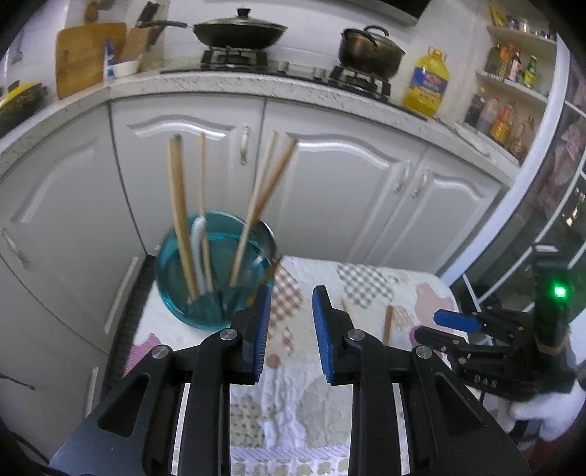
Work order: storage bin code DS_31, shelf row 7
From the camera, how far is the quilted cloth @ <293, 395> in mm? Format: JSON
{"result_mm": 237}
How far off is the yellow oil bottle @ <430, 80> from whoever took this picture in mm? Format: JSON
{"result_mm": 648}
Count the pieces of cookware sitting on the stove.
Two
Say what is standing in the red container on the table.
The container is teal, not red; it holds utensils.
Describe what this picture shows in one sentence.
A black robot gripper reaches towards a patterned table holding a container of utensils, in a kitchen with white cupboards and a stove.
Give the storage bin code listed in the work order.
DS_31
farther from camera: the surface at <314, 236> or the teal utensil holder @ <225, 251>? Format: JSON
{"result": "surface at <314, 236>"}
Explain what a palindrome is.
A palindrome is a word or phrase that reads the same forwards and backwards.
